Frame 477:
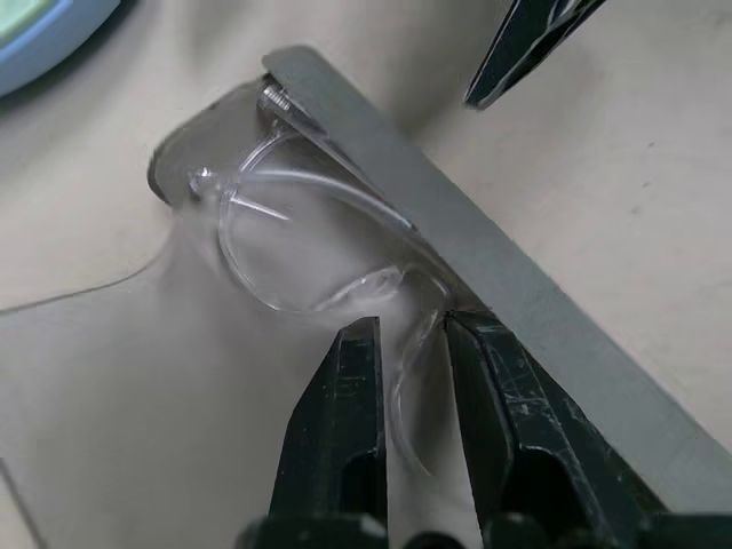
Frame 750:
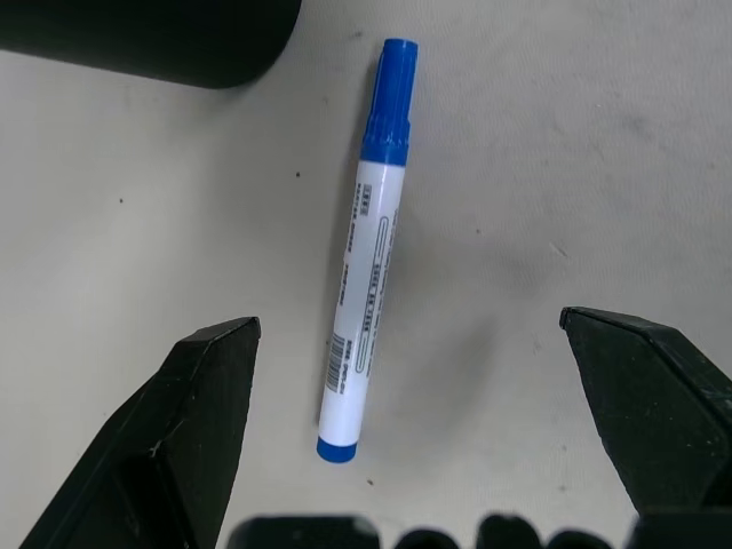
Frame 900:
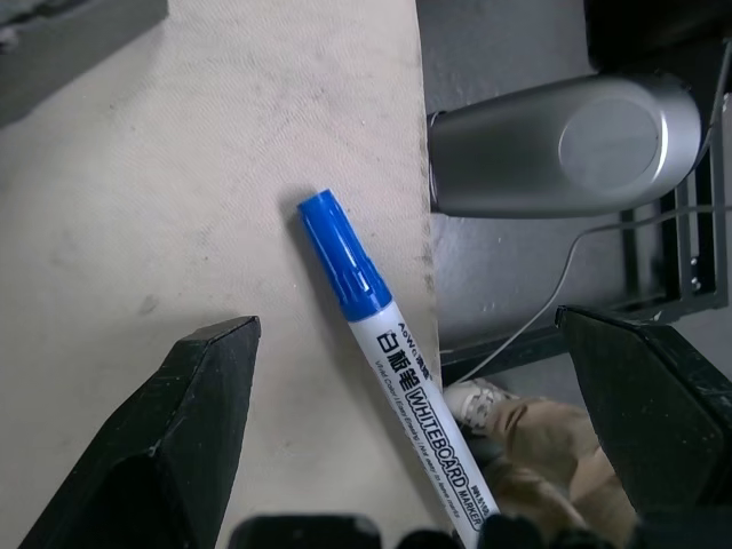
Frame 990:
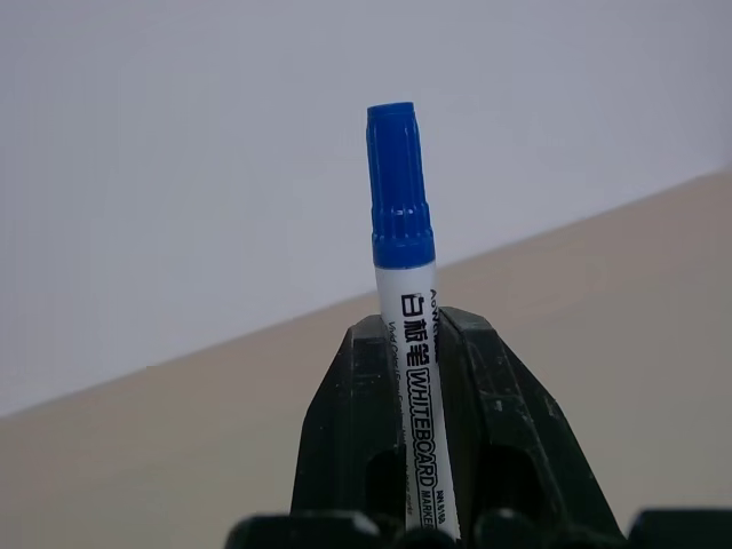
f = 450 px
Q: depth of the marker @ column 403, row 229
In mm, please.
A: 89
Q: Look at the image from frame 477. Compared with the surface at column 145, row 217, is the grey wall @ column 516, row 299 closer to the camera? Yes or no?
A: Yes
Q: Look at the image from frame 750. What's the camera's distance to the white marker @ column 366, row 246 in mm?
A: 132
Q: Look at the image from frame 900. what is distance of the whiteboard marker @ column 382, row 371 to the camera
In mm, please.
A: 120
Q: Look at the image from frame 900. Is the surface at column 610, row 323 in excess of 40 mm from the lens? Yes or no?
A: Yes
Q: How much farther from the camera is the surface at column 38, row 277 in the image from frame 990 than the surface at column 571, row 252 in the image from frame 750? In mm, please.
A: 373
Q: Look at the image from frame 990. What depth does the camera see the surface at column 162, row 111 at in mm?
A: 474
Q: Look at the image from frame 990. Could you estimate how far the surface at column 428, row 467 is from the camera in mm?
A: 99
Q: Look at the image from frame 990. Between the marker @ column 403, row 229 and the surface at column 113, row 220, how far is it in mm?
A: 498
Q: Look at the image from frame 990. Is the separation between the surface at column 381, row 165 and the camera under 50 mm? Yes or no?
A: No
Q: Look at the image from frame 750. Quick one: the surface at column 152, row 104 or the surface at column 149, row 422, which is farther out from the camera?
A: surface at column 152, row 104
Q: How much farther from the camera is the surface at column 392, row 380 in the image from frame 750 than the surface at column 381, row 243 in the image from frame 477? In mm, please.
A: 33
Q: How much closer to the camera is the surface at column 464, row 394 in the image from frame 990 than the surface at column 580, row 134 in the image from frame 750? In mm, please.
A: 39
